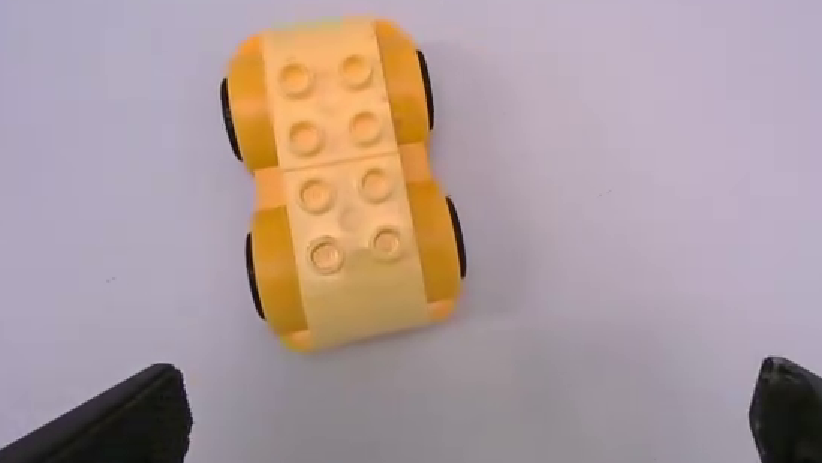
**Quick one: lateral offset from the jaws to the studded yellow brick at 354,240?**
3 cm left

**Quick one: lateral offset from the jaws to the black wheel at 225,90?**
7 cm left

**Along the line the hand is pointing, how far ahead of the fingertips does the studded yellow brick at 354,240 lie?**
6 cm

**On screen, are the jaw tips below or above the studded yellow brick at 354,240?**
below

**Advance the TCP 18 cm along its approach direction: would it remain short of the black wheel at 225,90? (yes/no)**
no

